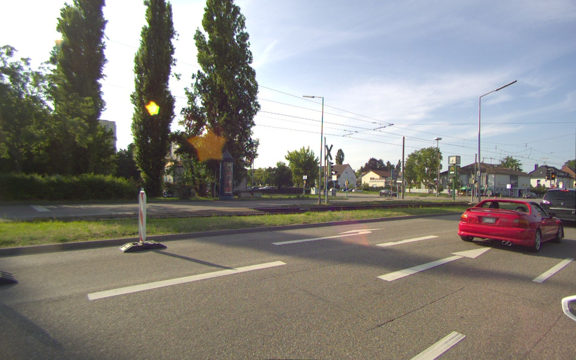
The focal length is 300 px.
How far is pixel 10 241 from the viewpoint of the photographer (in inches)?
228

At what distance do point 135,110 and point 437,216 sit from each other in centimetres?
3730

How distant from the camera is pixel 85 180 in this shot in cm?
2404

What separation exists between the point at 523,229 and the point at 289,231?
227 inches

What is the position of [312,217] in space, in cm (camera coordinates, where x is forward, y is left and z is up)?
(1089, -83, -125)

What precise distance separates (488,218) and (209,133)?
37.1 metres

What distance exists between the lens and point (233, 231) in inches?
326

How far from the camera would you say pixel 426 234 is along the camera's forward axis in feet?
29.1

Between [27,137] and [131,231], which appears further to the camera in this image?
[27,137]

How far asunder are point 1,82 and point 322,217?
22420 mm

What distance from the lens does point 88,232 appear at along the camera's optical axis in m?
6.76

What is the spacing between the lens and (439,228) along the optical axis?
33.3ft

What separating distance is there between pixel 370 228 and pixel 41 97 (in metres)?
27.1

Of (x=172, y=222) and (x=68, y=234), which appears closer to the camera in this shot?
(x=68, y=234)

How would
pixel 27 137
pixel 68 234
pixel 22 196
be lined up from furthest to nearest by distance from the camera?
pixel 22 196 > pixel 27 137 > pixel 68 234

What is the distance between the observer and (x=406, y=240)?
7.75m

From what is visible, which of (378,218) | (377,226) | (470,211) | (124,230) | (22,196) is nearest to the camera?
(124,230)

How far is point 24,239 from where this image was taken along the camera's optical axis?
5861mm

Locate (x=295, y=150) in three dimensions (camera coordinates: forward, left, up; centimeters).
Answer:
(6655, -108, 692)

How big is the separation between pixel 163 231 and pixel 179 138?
33.5m

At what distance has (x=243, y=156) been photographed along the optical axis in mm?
43291

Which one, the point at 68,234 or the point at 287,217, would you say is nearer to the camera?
the point at 68,234

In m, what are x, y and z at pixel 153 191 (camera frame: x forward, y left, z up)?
(39.16, 18.13, -1.23)
